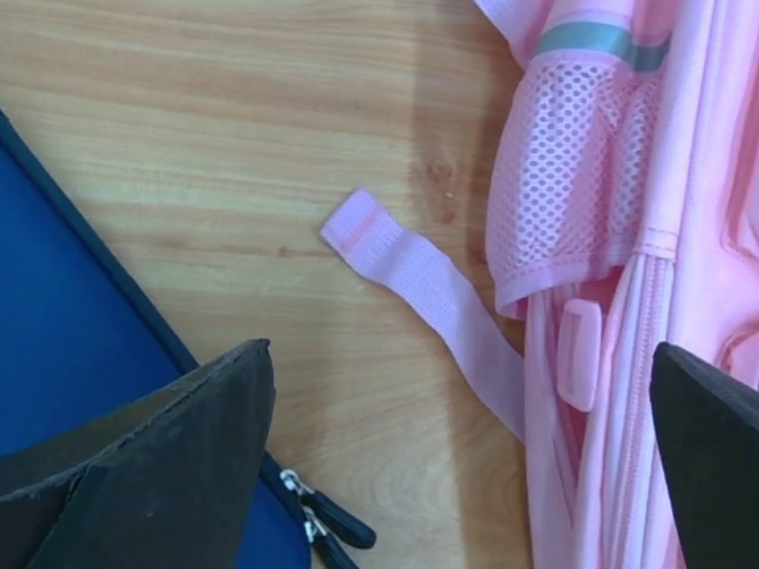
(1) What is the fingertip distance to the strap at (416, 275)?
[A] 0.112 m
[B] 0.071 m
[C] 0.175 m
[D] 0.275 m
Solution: [A] 0.112 m
